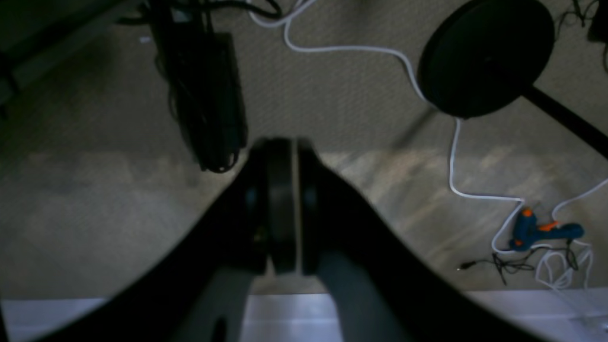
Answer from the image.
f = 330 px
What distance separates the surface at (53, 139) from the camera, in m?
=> Maybe 0.631 meters.
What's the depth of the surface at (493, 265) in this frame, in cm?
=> The surface at (493, 265) sits about 101.3 centimeters away.
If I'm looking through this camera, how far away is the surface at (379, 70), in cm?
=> About 58.6 centimeters from the camera.
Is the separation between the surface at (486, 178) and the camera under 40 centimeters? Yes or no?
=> no
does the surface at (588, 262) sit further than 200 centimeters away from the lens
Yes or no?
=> no
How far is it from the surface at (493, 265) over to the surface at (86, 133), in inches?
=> 45.2 inches
